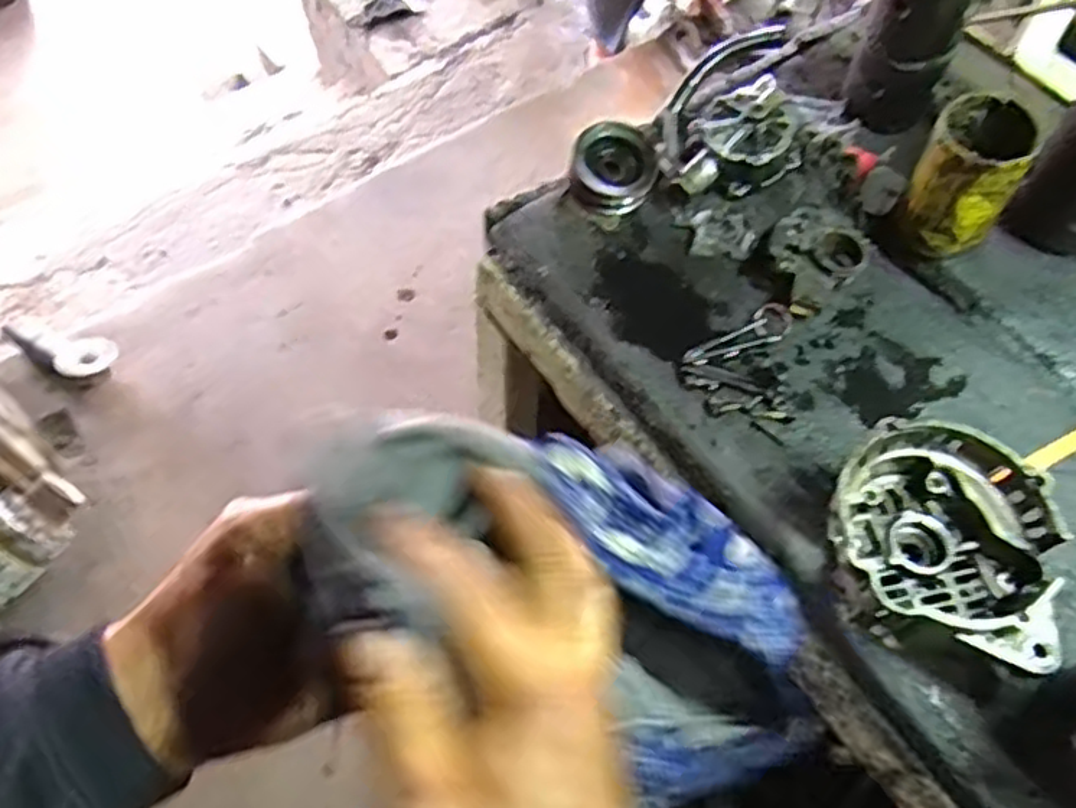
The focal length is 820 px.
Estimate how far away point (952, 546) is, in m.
0.518
